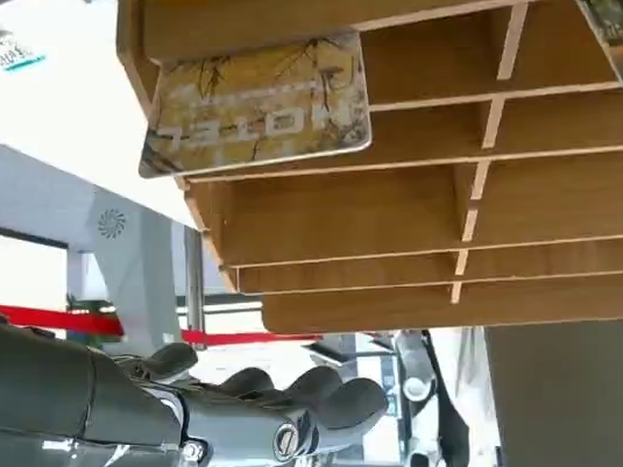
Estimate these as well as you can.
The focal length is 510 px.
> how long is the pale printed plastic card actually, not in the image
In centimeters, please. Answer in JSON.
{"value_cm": 5.6}
